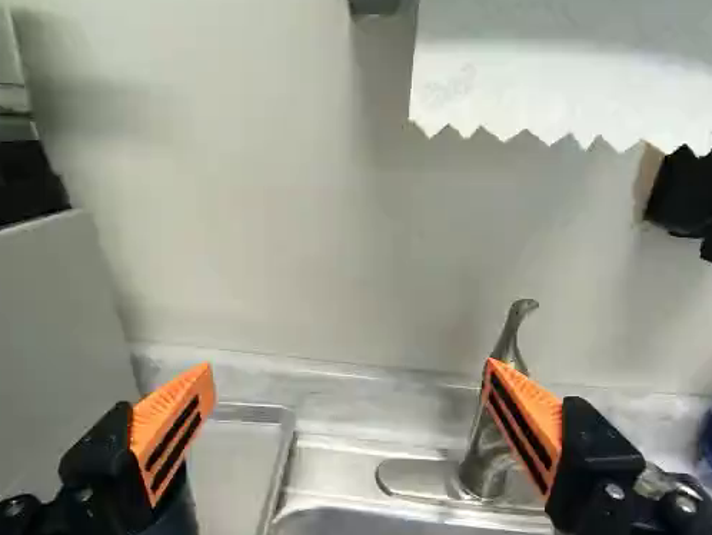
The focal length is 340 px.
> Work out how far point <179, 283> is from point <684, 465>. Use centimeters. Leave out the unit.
76.7
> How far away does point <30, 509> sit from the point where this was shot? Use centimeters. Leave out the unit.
9.4
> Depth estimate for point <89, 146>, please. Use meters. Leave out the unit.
0.421
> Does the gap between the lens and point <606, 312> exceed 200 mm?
Yes.
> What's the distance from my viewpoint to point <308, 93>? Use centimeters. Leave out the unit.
38.5
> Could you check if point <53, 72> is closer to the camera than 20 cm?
No.
